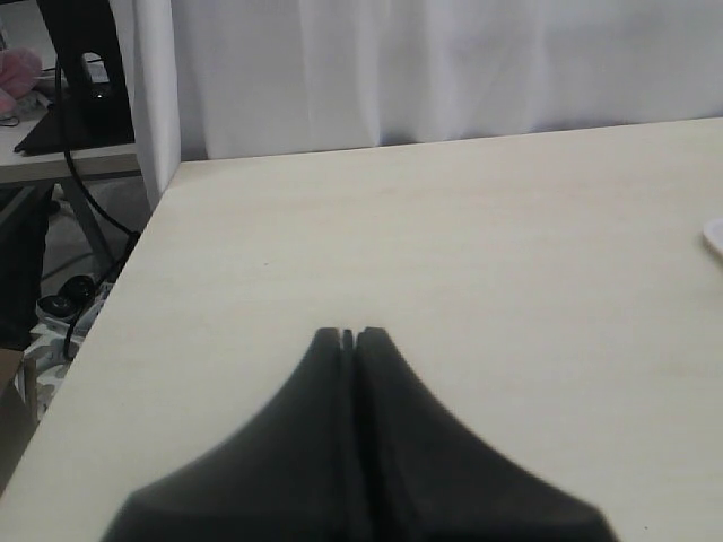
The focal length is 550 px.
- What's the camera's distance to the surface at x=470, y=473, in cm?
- Its depth is about 6.5 cm.
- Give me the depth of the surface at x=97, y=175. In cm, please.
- I'd say 68.7 cm.
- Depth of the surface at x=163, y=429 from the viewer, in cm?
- 32.9 cm or so.
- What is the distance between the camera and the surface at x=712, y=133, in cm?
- The surface at x=712, y=133 sits about 62.6 cm away.
